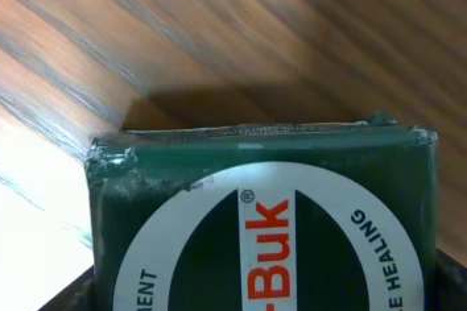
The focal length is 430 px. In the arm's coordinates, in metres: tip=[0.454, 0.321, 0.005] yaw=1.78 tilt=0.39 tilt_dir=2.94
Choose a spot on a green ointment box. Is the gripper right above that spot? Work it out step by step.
Green ointment box: pixel (264, 236)
Spot straight below the gripper: (251, 287)
Gap right in the image ≈ -0.001 m
Gap up in the image ≈ 0.019 m
Image right, in the arm's axes = (cos(yaw), sin(yaw)) = (cos(1.78), sin(1.78)) = (-0.208, 0.978)
Image up, in the arm's axes = (-sin(yaw), cos(yaw)) = (-0.978, -0.208)
Move = gap right * image right + gap up * image up = -0.001 * (-0.208, 0.978) + 0.019 * (-0.978, -0.208) = (-0.018, -0.005) m
New position = tip + move = (0.454, 0.321) + (-0.018, -0.005) = (0.436, 0.316) m
Length of the move = sqrt((-0.018)^2 + (-0.005)^2) = 0.019 m
Lined up (within 0.02 m)? 0.019 < 0.02, so yes
